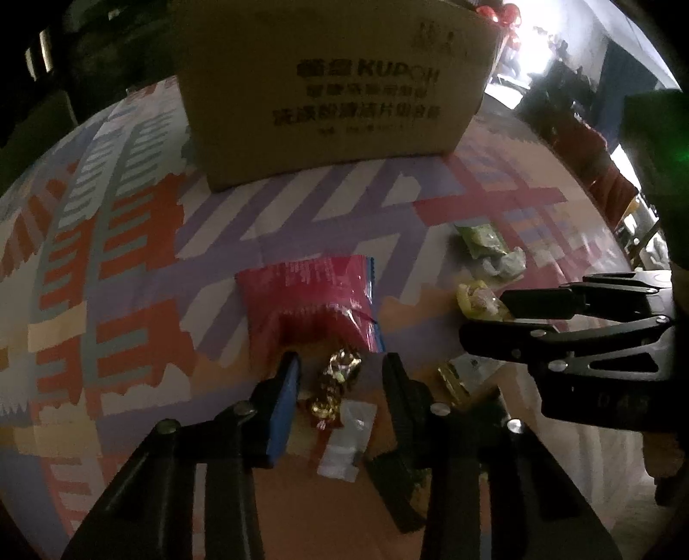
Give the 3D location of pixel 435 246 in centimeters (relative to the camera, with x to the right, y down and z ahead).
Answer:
(6.6, -3.3, 17.6)

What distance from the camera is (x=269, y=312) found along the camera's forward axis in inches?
4.75

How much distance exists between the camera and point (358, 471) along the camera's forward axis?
0.11 meters

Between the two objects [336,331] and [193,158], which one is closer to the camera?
[336,331]

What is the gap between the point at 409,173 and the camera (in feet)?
0.68

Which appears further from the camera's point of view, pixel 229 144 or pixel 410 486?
pixel 229 144

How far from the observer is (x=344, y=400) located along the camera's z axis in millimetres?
125

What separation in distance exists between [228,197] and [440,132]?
18.9 centimetres

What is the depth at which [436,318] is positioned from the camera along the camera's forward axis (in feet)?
0.50

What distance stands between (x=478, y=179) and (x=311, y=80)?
184 mm

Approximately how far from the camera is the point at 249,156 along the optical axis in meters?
0.16

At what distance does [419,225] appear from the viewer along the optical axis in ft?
0.60

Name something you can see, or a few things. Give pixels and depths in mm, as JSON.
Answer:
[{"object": "gold-wrapped candy", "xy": [336, 379], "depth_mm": 115}, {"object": "red packet", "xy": [310, 302], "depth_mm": 116}, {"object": "green packet", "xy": [482, 239], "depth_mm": 168}, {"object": "cardboard box", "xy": [327, 86], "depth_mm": 127}, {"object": "white sachet", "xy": [345, 440], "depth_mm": 116}, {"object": "yellow snack pouch", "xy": [478, 297], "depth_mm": 143}]

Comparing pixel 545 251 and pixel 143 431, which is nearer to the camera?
pixel 143 431

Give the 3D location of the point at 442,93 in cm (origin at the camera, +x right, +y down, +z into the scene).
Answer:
(7.8, -15.4, 15.1)

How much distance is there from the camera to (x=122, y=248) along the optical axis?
0.491ft

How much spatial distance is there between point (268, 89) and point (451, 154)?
0.651 feet

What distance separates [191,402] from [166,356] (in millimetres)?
31
